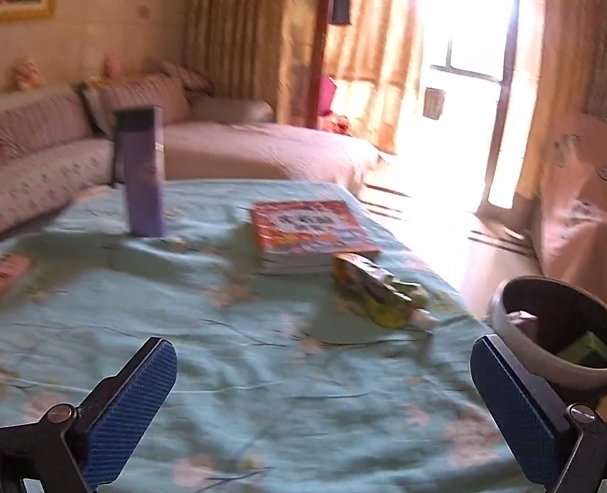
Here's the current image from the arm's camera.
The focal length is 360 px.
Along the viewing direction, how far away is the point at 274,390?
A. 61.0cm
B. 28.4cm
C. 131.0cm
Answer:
B.
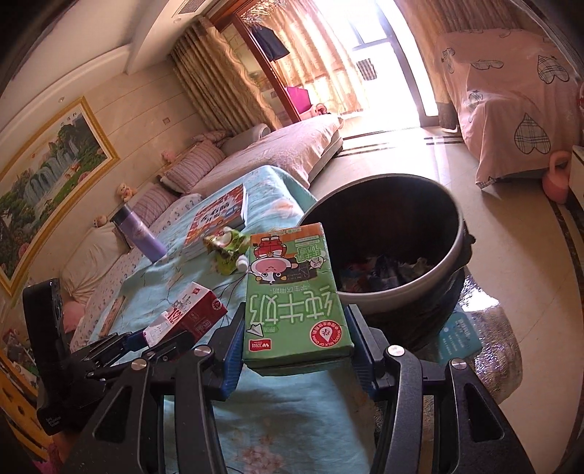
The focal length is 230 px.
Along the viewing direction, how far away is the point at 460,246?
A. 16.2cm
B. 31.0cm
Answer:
A.
